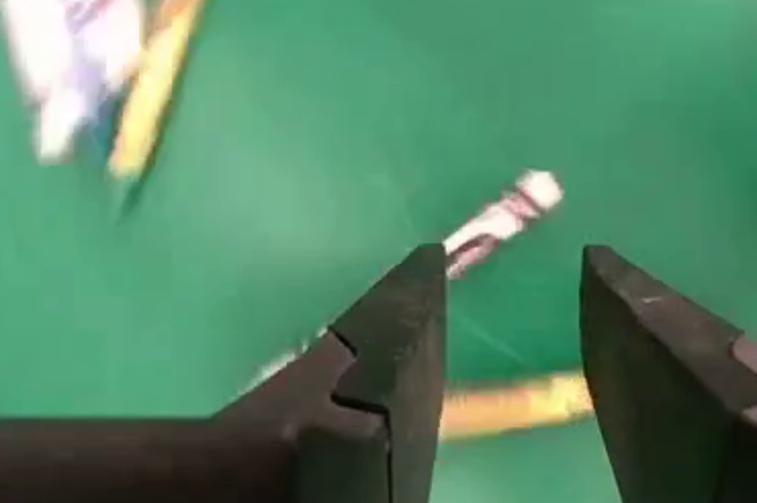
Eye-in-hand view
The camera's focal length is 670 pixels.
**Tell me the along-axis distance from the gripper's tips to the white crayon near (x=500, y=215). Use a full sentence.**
The fingertips would draw level with the white crayon near (x=500, y=215) after a forward move of 1.9 inches.

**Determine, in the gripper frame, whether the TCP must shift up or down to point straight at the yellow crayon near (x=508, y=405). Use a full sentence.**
In the gripper's frame, the vertical direction toward the yellow crayon near (x=508, y=405) is down.

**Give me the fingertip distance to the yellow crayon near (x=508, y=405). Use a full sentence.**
The straight-line distance between the gripper tips and the yellow crayon near (x=508, y=405) is 2.4 inches.

